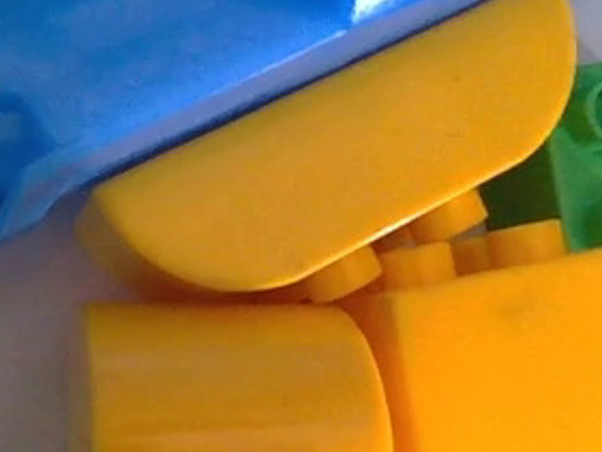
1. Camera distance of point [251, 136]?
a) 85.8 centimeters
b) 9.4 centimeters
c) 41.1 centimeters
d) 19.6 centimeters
b) 9.4 centimeters
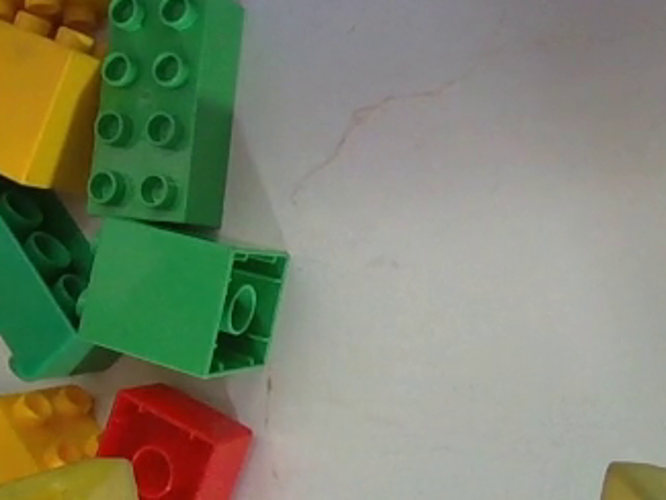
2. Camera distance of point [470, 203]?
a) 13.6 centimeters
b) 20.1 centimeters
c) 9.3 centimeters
b) 20.1 centimeters
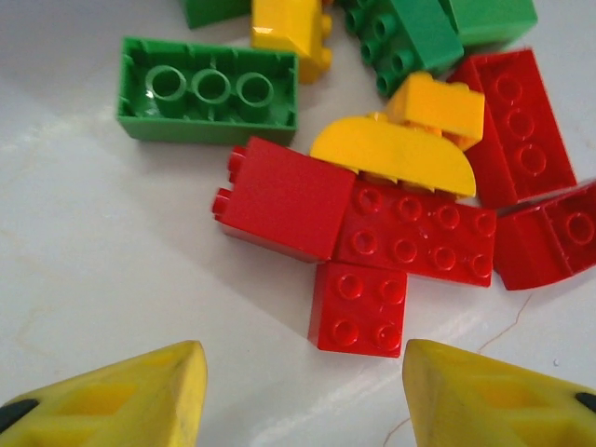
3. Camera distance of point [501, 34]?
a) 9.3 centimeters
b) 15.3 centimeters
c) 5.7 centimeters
b) 15.3 centimeters
